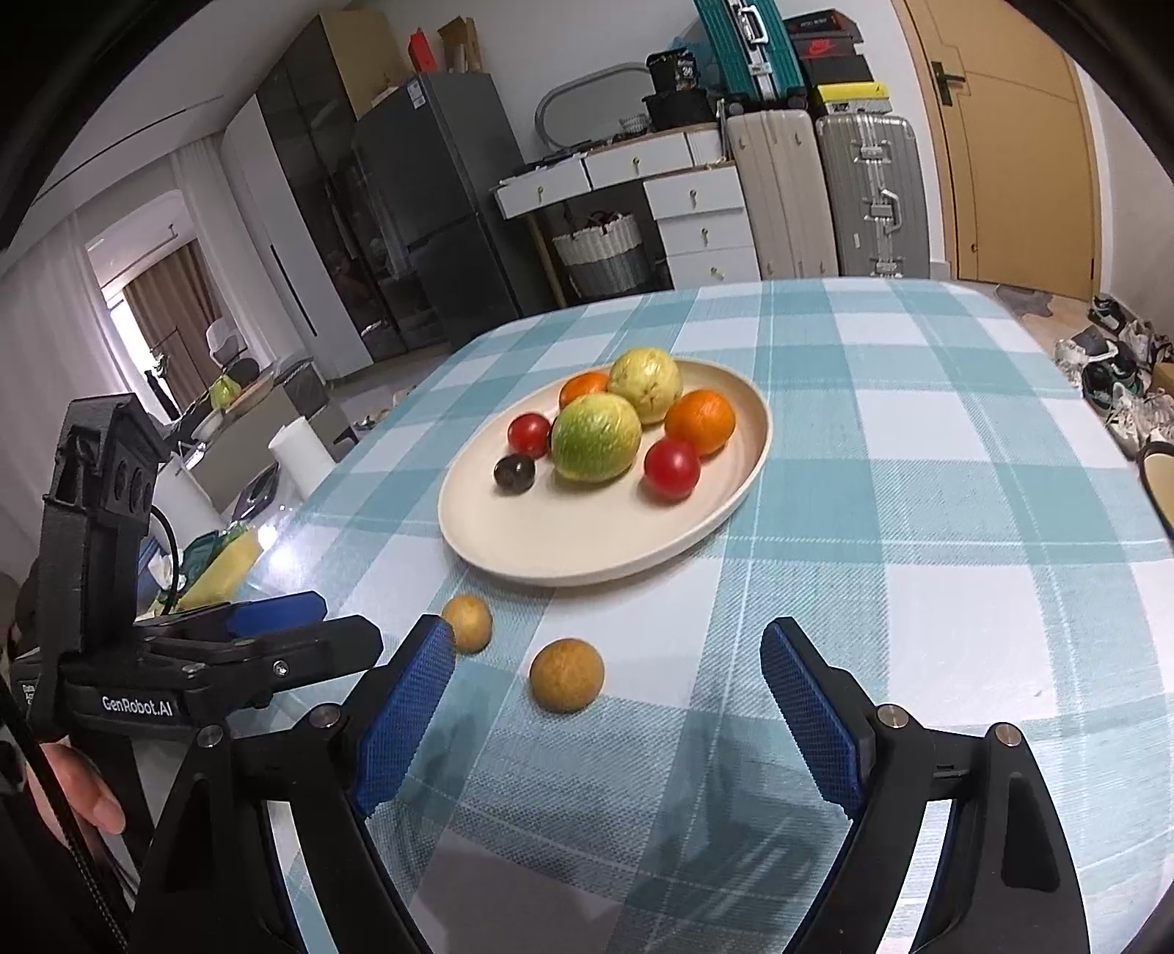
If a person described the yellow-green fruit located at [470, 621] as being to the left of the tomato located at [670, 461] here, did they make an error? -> No
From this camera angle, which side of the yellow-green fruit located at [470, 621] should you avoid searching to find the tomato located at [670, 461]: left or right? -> Left
